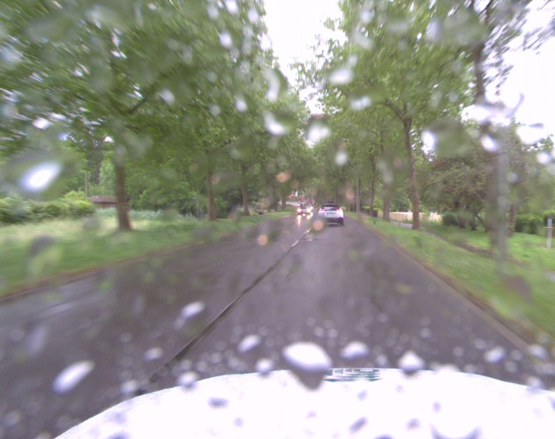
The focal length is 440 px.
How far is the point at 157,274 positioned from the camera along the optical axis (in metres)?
10.4

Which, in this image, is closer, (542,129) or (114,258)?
(114,258)

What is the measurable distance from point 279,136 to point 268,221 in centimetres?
726

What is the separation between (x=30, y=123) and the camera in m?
17.1

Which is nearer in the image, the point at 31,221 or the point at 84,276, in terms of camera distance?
the point at 84,276

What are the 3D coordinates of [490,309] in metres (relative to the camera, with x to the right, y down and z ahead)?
(2.99, 1.25, 5.85)

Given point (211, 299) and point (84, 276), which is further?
point (84, 276)

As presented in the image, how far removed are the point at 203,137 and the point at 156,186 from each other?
35.3 m

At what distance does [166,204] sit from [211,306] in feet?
183

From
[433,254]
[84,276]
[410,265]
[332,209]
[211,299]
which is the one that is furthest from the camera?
[332,209]

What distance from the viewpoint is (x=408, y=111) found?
26.7 meters

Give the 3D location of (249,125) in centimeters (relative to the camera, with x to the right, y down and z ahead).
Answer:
(-133, -513, 2450)

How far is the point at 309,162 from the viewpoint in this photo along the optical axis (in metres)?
67.7

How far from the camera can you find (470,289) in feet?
23.1

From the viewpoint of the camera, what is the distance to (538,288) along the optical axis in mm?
6571

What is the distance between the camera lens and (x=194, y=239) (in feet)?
58.1

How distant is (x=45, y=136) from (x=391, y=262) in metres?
19.8

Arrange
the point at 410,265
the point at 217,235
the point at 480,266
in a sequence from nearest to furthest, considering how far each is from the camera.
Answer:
the point at 480,266
the point at 410,265
the point at 217,235

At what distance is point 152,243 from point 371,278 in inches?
327

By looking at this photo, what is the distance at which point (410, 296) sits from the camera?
706cm

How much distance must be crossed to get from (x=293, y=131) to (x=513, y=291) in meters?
29.1

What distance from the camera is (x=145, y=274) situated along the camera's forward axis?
10.4 meters

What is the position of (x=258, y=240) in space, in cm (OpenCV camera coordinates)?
(-64, 83, 1880)
